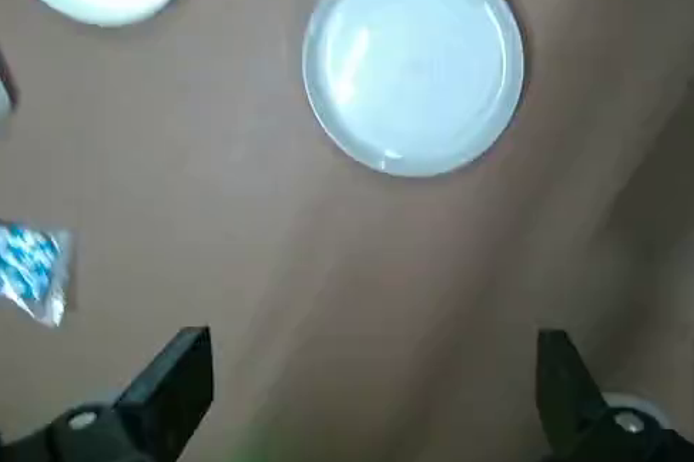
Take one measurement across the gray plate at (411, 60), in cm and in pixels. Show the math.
Actual size ≈ 18.6 cm
Edges: (302, 64), (525, 64)
Size in pixels = 525 - 302 = 223 px
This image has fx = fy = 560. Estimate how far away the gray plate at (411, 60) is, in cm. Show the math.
Distance from the camera = focal length * actual size / size in pixels = 560 * 18.6 / 223 = 46.7 cm
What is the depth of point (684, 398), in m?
0.545
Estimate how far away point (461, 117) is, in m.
0.480
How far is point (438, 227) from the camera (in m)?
0.517
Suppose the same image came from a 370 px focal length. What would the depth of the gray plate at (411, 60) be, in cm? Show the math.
Distance from the camera = focal length * actual size / size in pixels = 370 * 18.6 / 223 = 30.9 cm
